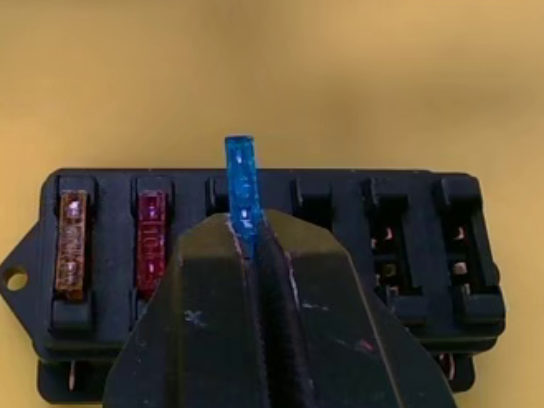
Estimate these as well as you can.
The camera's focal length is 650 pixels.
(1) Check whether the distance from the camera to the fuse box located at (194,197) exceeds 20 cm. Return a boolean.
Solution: false
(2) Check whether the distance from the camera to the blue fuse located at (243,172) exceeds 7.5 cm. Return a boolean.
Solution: true
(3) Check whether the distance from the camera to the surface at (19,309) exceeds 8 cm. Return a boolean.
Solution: true
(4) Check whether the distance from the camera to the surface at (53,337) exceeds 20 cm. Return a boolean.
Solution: false
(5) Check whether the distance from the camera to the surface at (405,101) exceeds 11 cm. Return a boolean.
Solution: true
